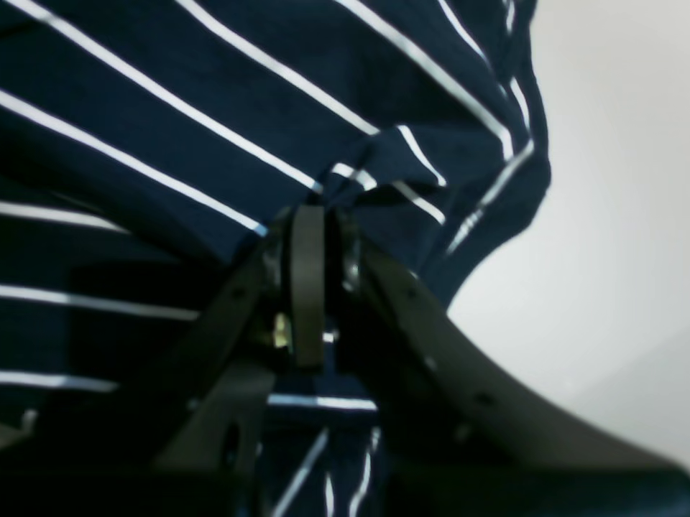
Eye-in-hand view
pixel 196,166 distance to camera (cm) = 12.5
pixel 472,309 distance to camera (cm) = 19.3
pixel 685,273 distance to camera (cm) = 23.1
